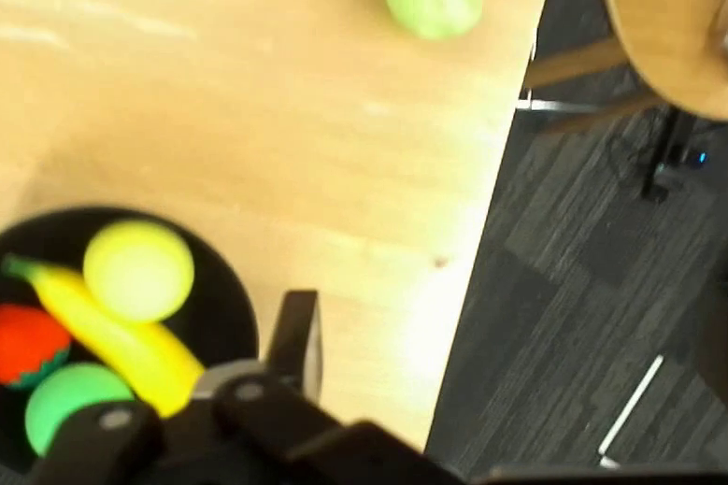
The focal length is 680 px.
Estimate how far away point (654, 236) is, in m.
1.509
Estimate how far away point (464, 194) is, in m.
0.491
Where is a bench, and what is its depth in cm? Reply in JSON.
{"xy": [337, 164], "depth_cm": 46.2}
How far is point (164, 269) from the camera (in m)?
0.390
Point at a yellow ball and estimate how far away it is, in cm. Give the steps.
Location: (140, 270)
Endpoints: (138, 221), (138, 321)
Apparent size = 321 - 221 = 100 px
Actual size ≈ 5.8 cm
Distance = focal length * actual size / apparent size = 680 * 5.8 / 100 = 39.4 cm
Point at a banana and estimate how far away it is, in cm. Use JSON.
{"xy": [112, 335], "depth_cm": 39.8}
